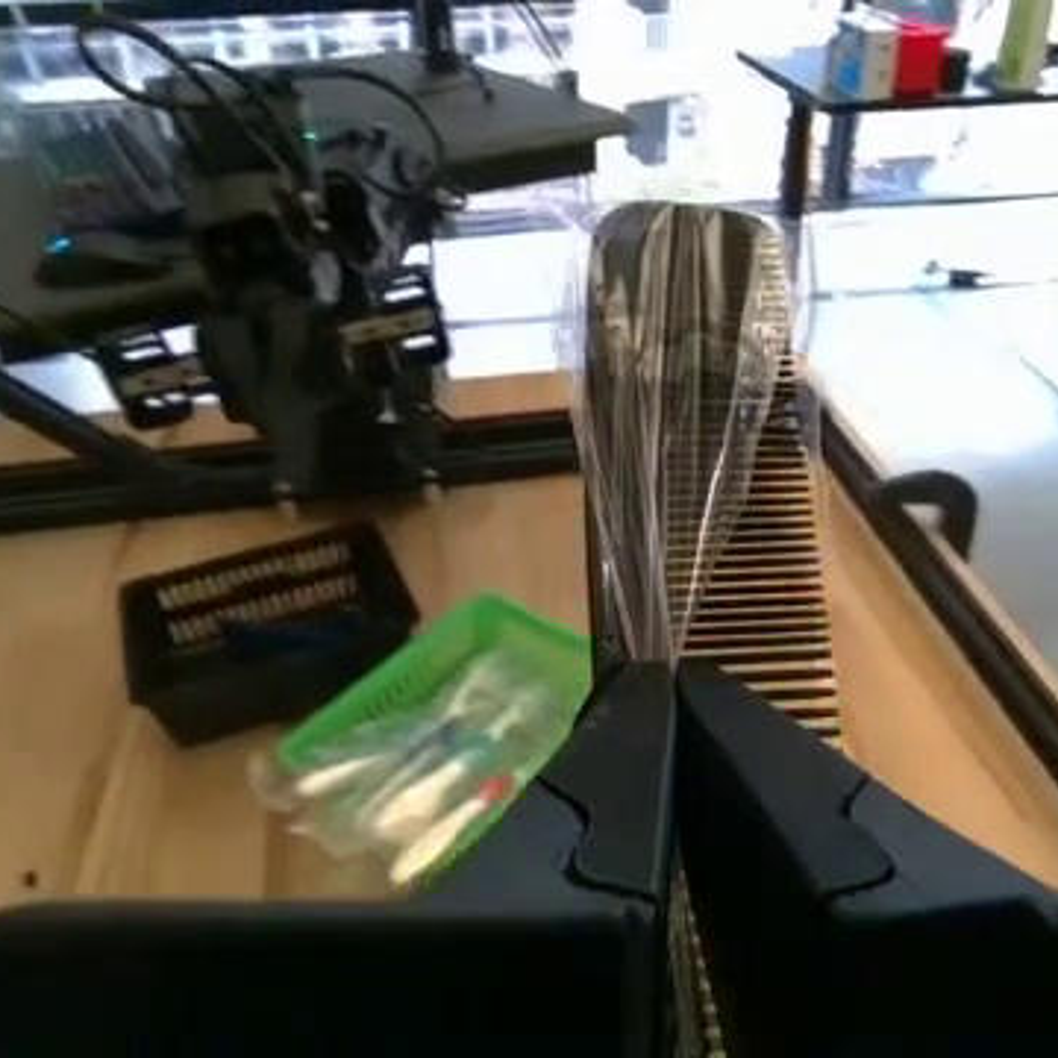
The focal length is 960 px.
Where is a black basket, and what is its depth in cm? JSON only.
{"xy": [310, 598], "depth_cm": 62.2}
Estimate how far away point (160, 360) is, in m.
0.516
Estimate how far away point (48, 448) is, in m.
0.801
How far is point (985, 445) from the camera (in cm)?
271.5
